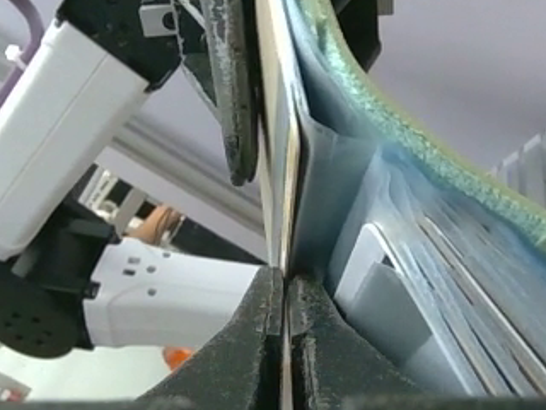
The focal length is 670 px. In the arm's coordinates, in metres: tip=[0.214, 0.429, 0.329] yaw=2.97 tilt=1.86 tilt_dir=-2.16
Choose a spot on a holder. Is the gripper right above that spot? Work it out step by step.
Holder: pixel (417, 152)
Spot straight below the gripper: right of the image
Offset right in the image ≈ 0.045 m, after correcting for the viewing angle (in raw pixels, the point is left of the landing spot)
Offset up in the image ≈ -0.045 m
Image right, in the arm's axes = (cos(yaw), sin(yaw)) = (cos(2.97), sin(2.97)) = (-0.985, 0.171)
Image up, in the arm's axes = (-sin(yaw), cos(yaw)) = (-0.171, -0.985)
Move = offset right × image right + offset up × image up = 0.045 × (-0.985, 0.171) + (-0.045) × (-0.171, -0.985) = (-0.037, 0.052) m
Target = tip + move = (0.214, 0.429) + (-0.037, 0.052) = (0.177, 0.481) m
Length of the move = √((-0.037)² + 0.052²) = 0.064 m
Lined up (within 0.02 m)? 0.064 ≥ 0.02, so no
